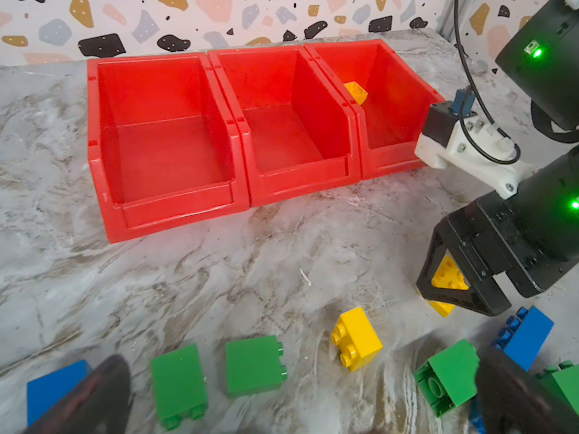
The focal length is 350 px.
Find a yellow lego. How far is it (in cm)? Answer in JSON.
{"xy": [355, 337], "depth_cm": 26.0}
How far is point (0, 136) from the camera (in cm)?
37.6
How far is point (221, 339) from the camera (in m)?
0.275
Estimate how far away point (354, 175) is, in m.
0.368
